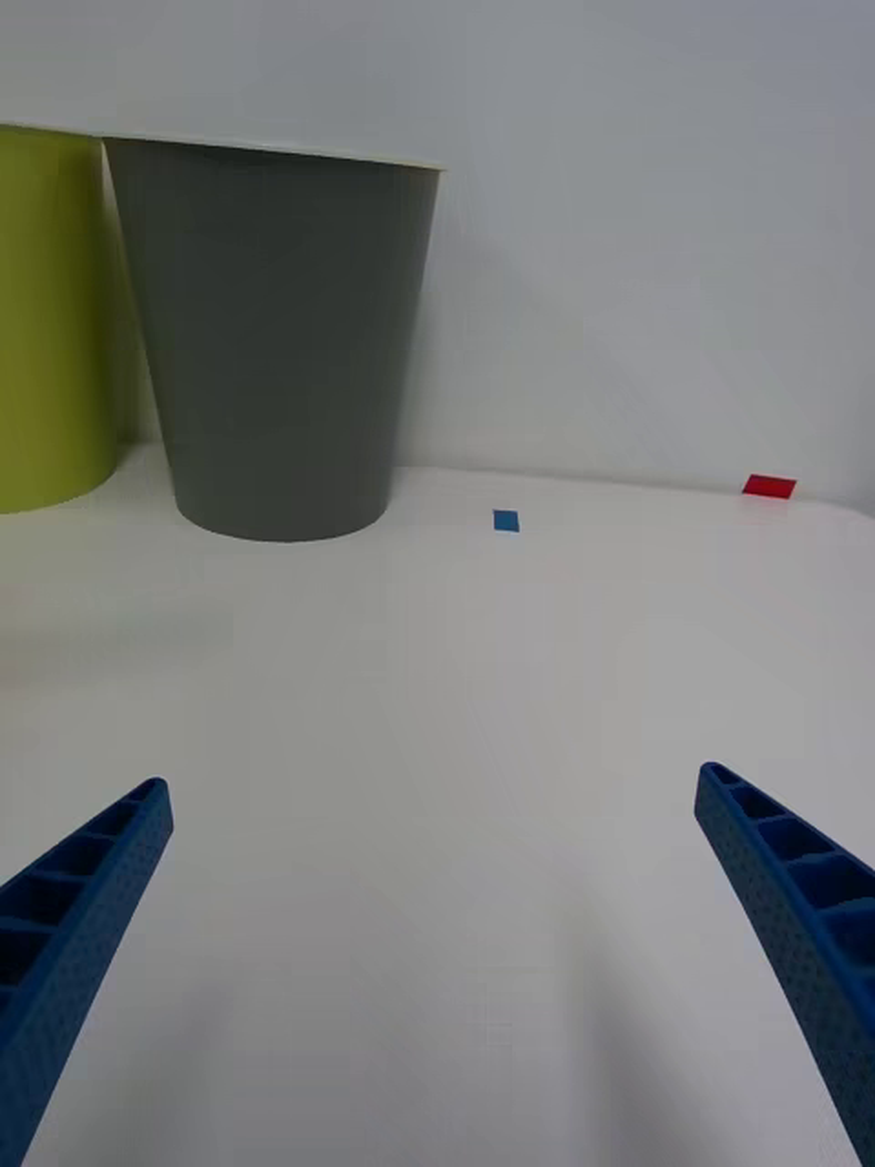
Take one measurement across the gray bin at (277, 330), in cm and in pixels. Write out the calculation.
True size ≈ 22.6 cm
Edges: (231, 534), (273, 152)
Size in the image = √((273 − 231)² + (534 − 152)²) = 384 px
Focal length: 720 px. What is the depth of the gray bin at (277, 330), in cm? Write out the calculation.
Distance from the camera = focal length × true size / size in the image = 720 × 22.6 / 384 = 42.4 cm
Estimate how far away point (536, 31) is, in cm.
47.3
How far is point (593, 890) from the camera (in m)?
0.259
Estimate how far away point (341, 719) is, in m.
0.329
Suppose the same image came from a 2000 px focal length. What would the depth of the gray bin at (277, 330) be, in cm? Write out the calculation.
Distance from the camera = focal length × true size / size in the image = 2000 × 22.6 / 384 = 117.7 cm
